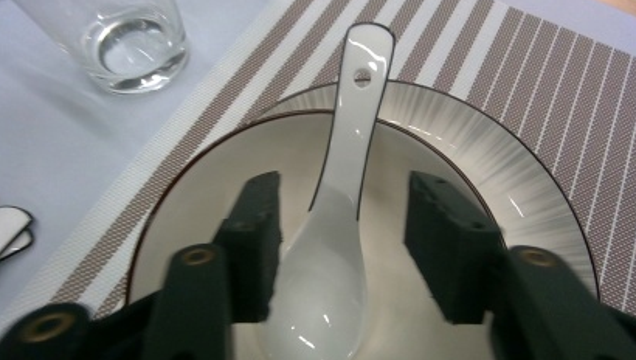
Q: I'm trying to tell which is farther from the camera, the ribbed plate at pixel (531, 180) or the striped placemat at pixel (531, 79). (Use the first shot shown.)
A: When the ribbed plate at pixel (531, 180) and the striped placemat at pixel (531, 79) are compared by camera distance, the farther is the striped placemat.
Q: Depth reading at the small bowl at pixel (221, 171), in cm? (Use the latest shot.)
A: Relative to the camera, the small bowl at pixel (221, 171) sits at a depth of 12.0 cm.
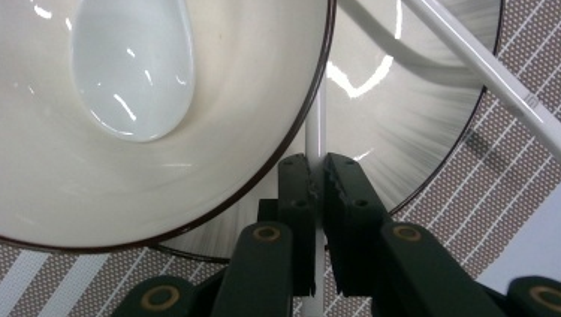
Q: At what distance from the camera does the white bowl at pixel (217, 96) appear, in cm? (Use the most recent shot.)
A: In camera coordinates, the white bowl at pixel (217, 96) has a depth of 14.0 cm.
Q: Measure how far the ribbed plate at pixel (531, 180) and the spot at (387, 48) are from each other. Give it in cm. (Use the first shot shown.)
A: Measured in 3D, the distance from the ribbed plate at pixel (531, 180) to the spot at (387, 48) is 10.7 cm.
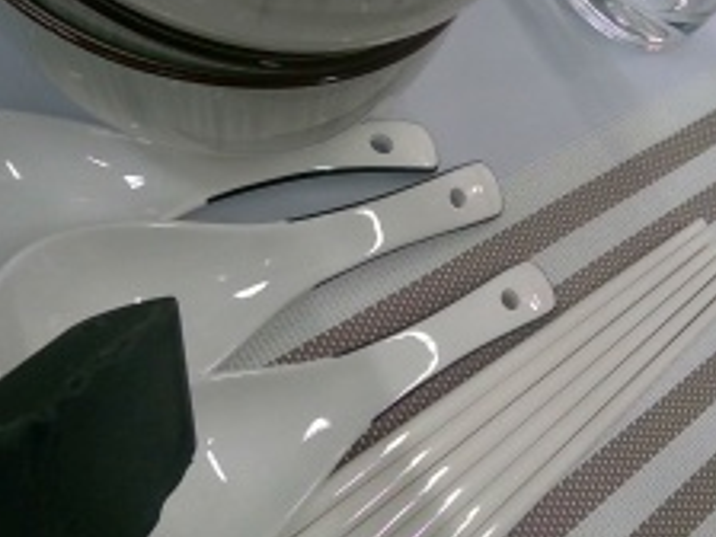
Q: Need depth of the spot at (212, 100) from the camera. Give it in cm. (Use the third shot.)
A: The spot at (212, 100) appears at a camera distance of 13.8 cm.
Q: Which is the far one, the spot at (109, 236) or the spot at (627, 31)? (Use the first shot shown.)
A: Comparing how far the spot at (109, 236) and the spot at (627, 31) are from the camera, the farther is the spot at (627, 31).
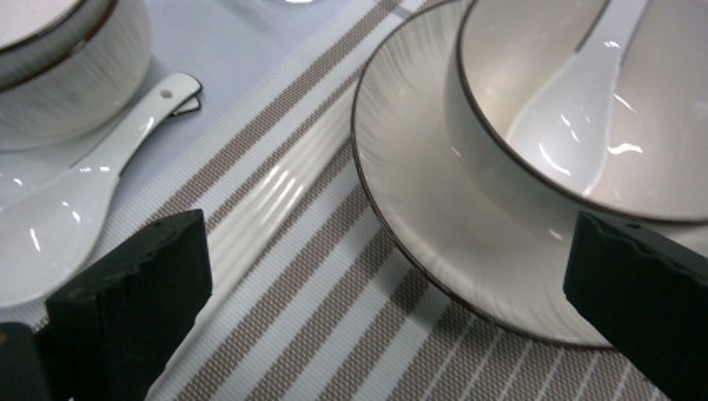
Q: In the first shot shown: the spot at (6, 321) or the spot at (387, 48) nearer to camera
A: Depth-wise, of the spot at (6, 321) and the spot at (387, 48), the nearer is the spot at (387, 48).
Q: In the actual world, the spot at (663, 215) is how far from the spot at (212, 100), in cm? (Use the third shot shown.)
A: Taking depth into account, the spot at (663, 215) and the spot at (212, 100) are 15.4 cm apart.
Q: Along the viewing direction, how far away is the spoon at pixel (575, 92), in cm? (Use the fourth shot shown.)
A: The spoon at pixel (575, 92) lies at roughly 15.6 cm from the camera.
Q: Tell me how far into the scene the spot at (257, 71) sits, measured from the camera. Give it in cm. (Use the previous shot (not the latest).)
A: Relative to the camera, the spot at (257, 71) sits at a depth of 13.2 cm.
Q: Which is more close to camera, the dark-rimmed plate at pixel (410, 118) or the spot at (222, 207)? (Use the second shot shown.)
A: Comparing the dark-rimmed plate at pixel (410, 118) and the spot at (222, 207), the smaller distance from the camera belongs to the spot at (222, 207).
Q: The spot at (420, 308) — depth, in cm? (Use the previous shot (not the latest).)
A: From the lens, the spot at (420, 308) is about 19.2 cm away.
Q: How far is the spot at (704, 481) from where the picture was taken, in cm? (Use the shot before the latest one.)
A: The depth of the spot at (704, 481) is 18.8 cm.
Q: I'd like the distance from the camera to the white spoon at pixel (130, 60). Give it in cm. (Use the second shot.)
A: The range from the camera to the white spoon at pixel (130, 60) is 13.1 cm.
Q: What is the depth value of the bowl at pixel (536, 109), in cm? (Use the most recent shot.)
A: From where the picture was taken, the bowl at pixel (536, 109) is about 16.0 cm away.
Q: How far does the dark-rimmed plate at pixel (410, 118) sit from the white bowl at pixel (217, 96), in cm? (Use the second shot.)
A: A string stretched from the white bowl at pixel (217, 96) to the dark-rimmed plate at pixel (410, 118) would measure 8.1 cm.
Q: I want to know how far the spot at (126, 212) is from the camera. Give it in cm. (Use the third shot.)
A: The distance between the camera and the spot at (126, 212) comes out to 17.7 cm.
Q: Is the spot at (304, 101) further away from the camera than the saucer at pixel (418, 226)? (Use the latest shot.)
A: yes
